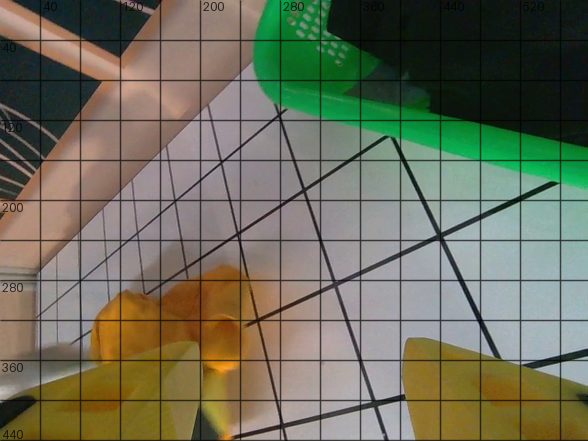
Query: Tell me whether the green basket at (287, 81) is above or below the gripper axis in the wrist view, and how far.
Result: up 4.7 cm
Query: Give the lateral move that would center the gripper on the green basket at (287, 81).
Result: left 0.8 cm
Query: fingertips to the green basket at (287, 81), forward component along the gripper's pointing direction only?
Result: 22.7 cm
